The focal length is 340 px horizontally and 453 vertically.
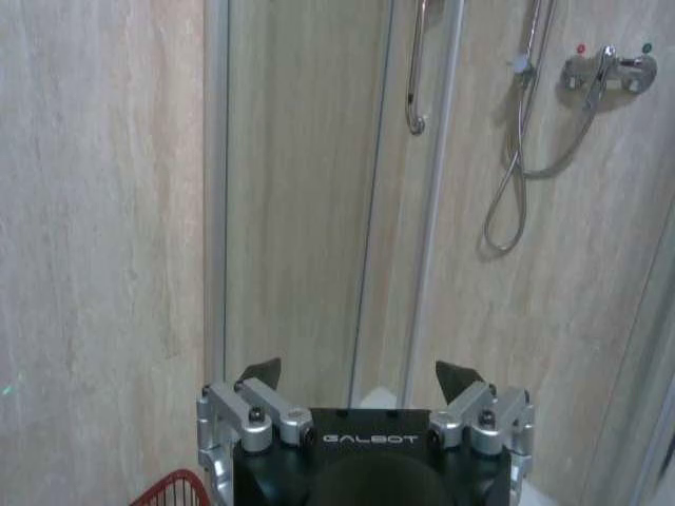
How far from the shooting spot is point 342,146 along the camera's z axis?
2.919 ft

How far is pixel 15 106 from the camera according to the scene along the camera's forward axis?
0.486 metres

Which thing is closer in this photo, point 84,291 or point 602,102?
point 84,291

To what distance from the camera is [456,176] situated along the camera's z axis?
3.997 feet

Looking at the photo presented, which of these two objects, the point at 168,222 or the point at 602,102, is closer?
the point at 168,222

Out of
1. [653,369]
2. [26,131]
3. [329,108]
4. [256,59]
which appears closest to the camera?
[26,131]

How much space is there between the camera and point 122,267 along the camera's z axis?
627 mm

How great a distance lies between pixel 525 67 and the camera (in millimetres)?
1042

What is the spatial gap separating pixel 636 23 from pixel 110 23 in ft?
3.842

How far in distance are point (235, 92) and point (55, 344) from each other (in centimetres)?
45.6

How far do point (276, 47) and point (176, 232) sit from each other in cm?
35.1

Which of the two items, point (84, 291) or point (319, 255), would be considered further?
point (319, 255)

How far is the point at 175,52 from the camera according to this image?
2.002 feet

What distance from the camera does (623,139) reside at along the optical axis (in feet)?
3.016

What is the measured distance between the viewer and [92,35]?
525 millimetres

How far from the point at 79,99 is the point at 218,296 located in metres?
0.361

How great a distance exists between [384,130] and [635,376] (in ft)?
2.907

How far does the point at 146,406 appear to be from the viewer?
28.11 inches

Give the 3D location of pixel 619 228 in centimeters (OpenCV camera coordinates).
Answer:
(75.4, -6.3, 94.8)

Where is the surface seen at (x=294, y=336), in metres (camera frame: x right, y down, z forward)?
(-0.120, 0.142, 0.834)

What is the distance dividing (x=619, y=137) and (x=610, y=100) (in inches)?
3.11

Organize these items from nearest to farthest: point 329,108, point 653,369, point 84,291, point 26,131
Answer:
point 26,131, point 84,291, point 329,108, point 653,369

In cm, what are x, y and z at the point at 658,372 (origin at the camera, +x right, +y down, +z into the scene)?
(80.9, 22.1, 89.5)
